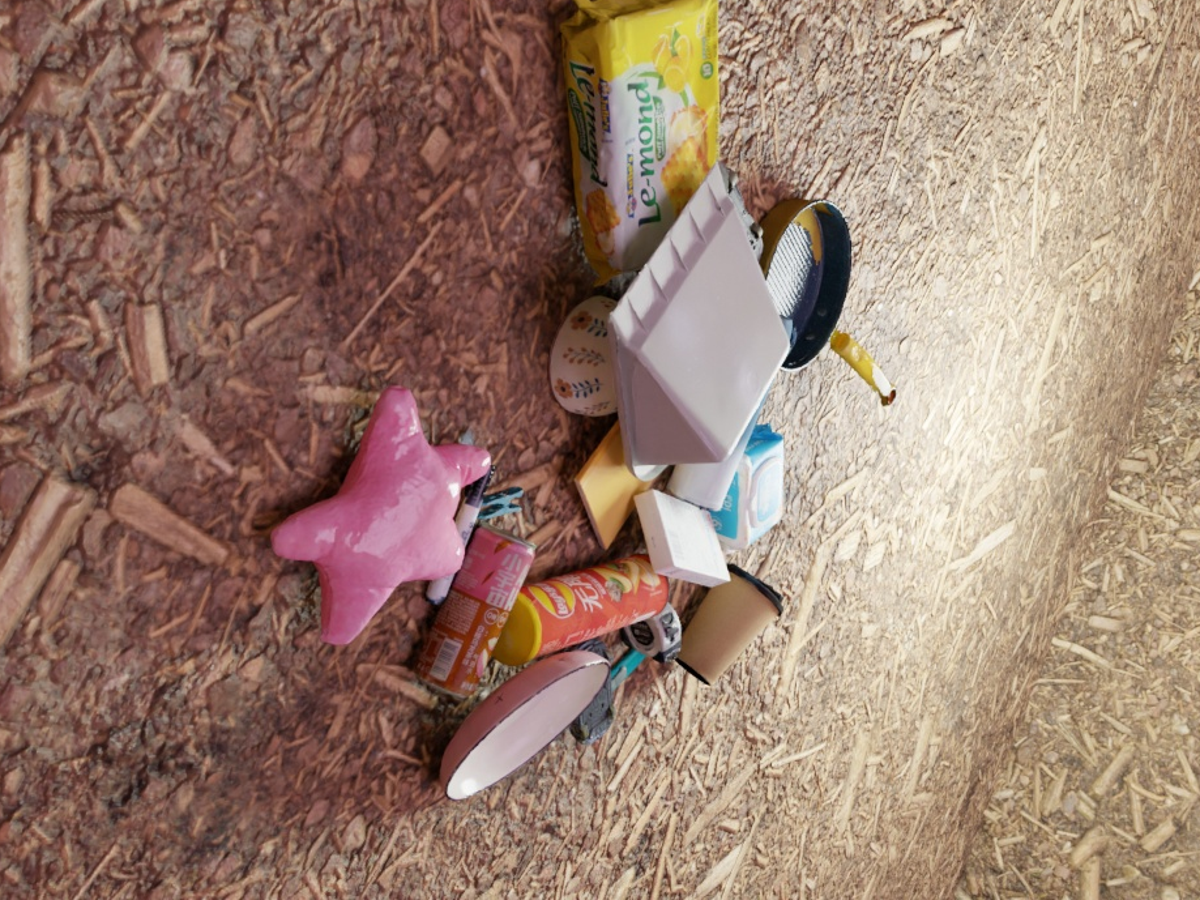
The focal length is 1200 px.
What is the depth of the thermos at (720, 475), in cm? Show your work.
Opposite edges: (782, 319), (699, 507)
Real size across the line of sight ≈ 21.9 cm
Size in pixels = √((782 - 699)² + (507 - 319)²) = 206 px
Depth = focal length · real size / size in pixels = 1200 · 21.9 / 206 = 127.6 cm
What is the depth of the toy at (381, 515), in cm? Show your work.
Opposite edges: (476, 446), (322, 641)
Real size across the line of sight ≈ 19.4 cm
Size in pixels = √((476 - 322)² + (641 - 446)²) = 248 px
Depth = focal length · real size / size in pixels = 1200 · 19.4 / 248 = 93.9 cm
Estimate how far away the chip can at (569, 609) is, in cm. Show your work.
Opposite edges: (494, 648), (668, 584)
Real size across the line of sight ≈ 18.2 cm
Size in pixels = √((668 - 494)² + (648 - 584)²) = 185 px
Depth = focal length · real size / size in pixels = 1200 · 18.2 / 185 = 118.1 cm
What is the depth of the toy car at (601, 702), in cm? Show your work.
Opposite edges: (597, 637), (590, 744)
Real size across the line of sight ≈ 11.2 cm
Size in pixels = √((597 - 590)² + (744 - 637)²) = 107 px
Depth = focal length · real size / size in pixels = 1200 · 11.2 / 107 = 125.6 cm
